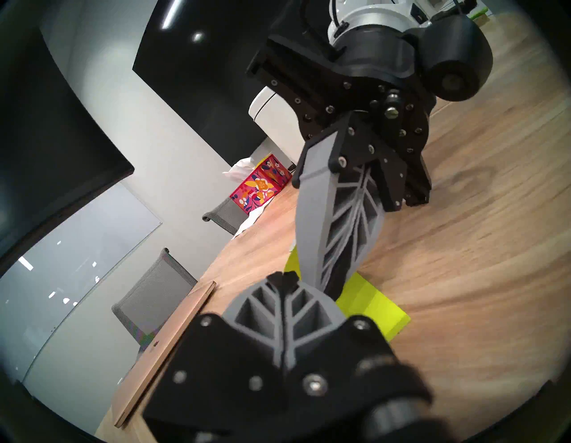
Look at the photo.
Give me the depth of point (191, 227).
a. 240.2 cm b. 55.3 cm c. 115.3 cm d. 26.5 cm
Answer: a
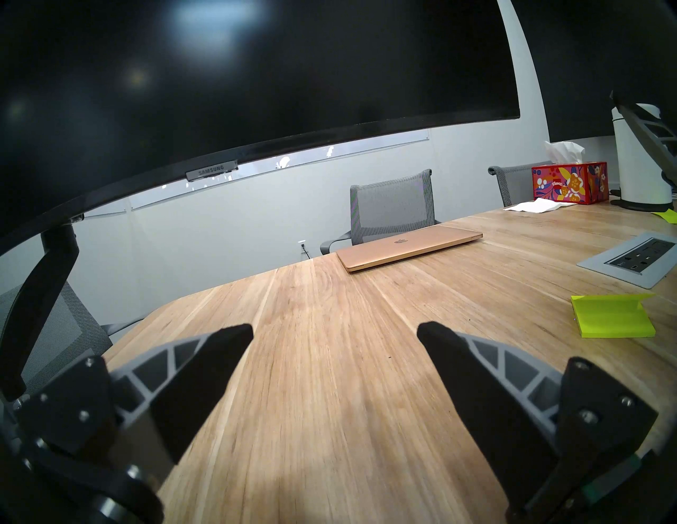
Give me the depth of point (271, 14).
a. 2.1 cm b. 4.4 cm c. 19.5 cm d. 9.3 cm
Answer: c
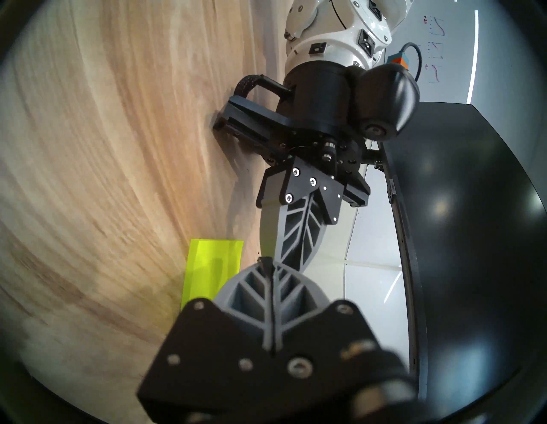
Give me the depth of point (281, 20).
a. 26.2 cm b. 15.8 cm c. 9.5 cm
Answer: a
